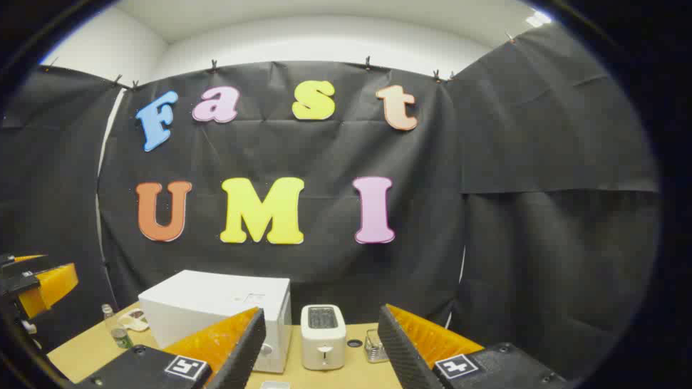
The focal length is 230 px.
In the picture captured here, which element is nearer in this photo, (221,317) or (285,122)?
(221,317)

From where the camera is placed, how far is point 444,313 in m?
0.926

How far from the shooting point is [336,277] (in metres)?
0.891

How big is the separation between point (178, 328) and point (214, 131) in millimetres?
917

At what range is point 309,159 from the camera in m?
0.951

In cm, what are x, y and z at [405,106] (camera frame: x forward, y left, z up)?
(102.9, -30.3, 49.9)

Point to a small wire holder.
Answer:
(375, 346)

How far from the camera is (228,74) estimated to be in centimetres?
92.4

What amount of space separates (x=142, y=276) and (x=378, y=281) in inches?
44.84

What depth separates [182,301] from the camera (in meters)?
0.421

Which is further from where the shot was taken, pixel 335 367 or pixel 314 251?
pixel 314 251

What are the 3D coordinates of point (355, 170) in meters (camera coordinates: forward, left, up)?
(0.970, -0.044, 0.116)

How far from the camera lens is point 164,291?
44.6 cm

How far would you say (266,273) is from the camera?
0.856 meters

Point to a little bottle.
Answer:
[118,332]

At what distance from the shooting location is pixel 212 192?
84.9 cm

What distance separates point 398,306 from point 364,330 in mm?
243

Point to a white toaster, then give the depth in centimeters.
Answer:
(323, 336), 48.0 centimeters

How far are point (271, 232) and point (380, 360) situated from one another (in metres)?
0.695

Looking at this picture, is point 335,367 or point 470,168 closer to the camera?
point 335,367
